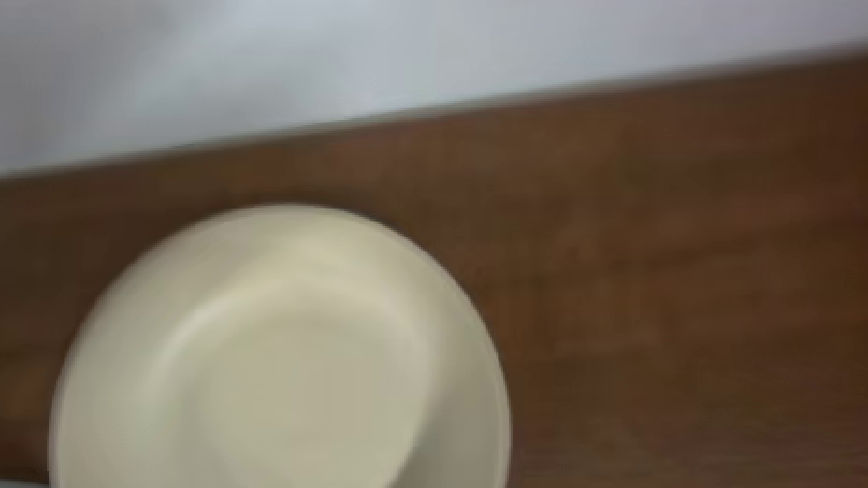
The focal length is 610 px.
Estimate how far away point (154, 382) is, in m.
0.312
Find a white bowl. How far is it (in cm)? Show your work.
Position in the image: (281, 436)
Edges: (51, 437), (507, 437)
Size in the image = 507 − 51 = 456 px
Real size ≈ 21.0 cm
Distance from the camera = focal length × real size ÷ size in the image = 610 × 21.0 ÷ 456 = 28.1 cm
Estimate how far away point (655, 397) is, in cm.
29.2
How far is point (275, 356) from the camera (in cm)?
31.7
